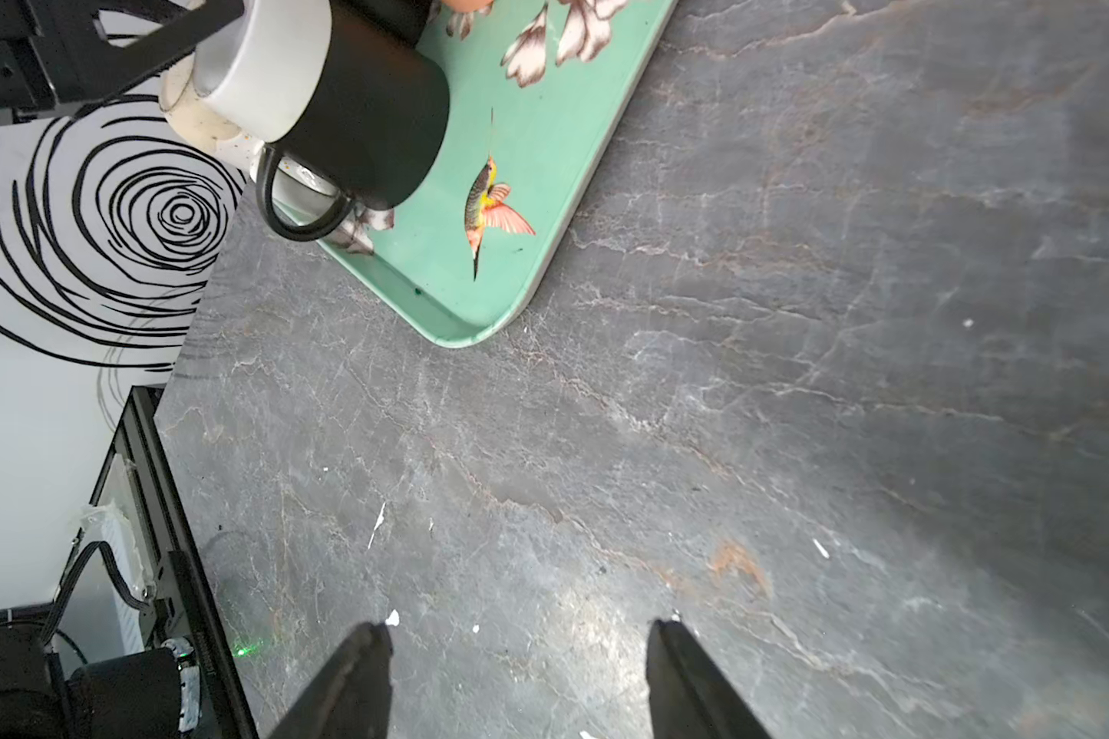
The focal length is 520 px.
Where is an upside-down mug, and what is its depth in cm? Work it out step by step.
Position in the image: (316, 78)
Opposite edges: (255, 178), (361, 18)
Size in the image = sqrt((361 - 255)**2 + (178 - 18)**2) = 192 px
Actual size ~ 9.4 cm
Depth = focal length * actual size / size in the image = 520 * 9.4 / 192 = 25.5 cm
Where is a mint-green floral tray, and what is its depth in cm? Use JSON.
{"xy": [563, 134], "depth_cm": 23.4}
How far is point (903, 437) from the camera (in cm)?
14.5
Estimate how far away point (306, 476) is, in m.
0.32
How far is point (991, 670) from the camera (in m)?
0.13
